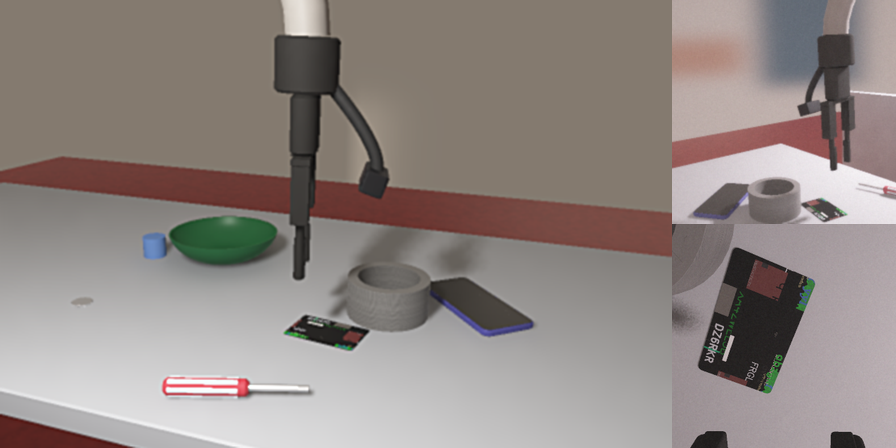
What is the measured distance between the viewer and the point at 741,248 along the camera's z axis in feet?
0.547

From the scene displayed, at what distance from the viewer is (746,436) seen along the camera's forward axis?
203 mm

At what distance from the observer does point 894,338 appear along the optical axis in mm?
176

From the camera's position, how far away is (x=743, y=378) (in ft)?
0.621

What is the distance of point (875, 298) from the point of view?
0.170 metres

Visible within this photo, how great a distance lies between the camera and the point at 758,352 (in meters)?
0.184

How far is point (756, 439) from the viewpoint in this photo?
0.204 metres

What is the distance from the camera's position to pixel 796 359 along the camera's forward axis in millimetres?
184

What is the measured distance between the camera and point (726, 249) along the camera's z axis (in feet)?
0.536
